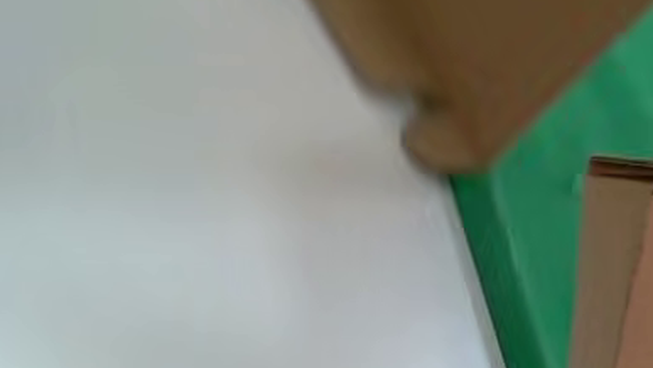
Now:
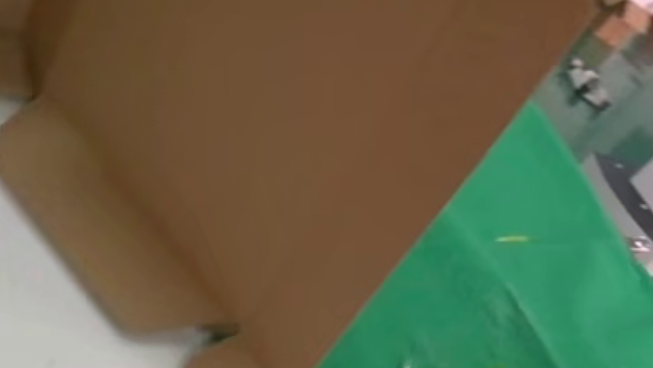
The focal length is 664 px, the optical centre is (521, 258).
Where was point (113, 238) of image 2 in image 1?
[360, 11]
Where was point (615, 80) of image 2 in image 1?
out of view
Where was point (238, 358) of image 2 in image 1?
[451, 127]
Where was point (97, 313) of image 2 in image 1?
[343, 69]
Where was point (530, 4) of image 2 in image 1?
out of view
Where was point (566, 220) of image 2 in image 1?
out of view
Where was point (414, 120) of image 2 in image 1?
out of view
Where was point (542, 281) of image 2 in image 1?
out of view
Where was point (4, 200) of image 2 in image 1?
out of view
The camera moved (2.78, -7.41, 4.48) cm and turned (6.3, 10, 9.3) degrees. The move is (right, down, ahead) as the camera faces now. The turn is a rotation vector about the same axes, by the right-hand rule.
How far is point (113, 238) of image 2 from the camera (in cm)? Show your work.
In image 1: (360, 11)
Lens distortion: small
Without the rotation = (360, 11) rotated by (-6.3, -10, -9.3) degrees = (204, 117)
Disparity in y = 117 − 238 = -121 px
Pixels from centre = 117 − 258 = -141 px
Depth = (focal length × move down − pixels from centre × move ahead) / disparity = (664 × (-7.41) − (-141) × 4.48) / (-121) = (-4920.24 − (-631.68)) / (-121) = -4288.56 / (-121) = 35.4 cm
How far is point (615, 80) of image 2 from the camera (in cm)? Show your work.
In image 1: out of view, so can't triangulate
Depth ≈ 447.1 cm
